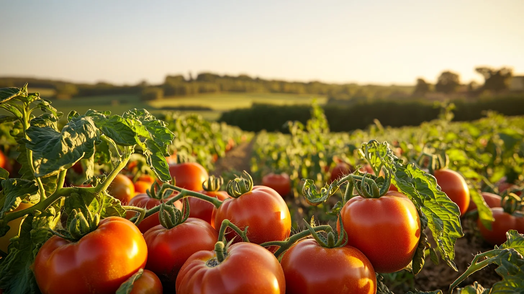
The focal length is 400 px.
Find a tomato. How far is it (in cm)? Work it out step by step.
Location: (382, 230)
Endpoints: (353, 197), (411, 260)
Size in the image = √((411 - 353)² + (260 - 197)²) = 86 px
True size ≈ 8.9 cm
Depth = focal length · true size / size in the image = 400 · 8.9 / 86 = 41.4 cm
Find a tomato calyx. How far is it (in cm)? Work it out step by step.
Location: (78, 226)
Endpoints: (57, 235), (99, 214)
Size in the image = √((99 - 57)² + (235 - 214)²) = 47 px
True size ≈ 4.5 cm
Depth = focal length · true size / size in the image = 400 · 4.5 / 47 = 38.3 cm
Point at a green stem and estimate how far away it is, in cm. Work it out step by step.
Location: (294, 239)
Endpoints: (263, 246), (330, 226)
Size in the image = √((330 - 263)² + (246 - 226)²) = 70 px
True size ≈ 7.6 cm
Depth = focal length · true size / size in the image = 400 · 7.6 / 70 = 43.4 cm
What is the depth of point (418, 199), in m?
0.43
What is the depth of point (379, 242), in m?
0.41
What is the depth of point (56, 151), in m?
0.35
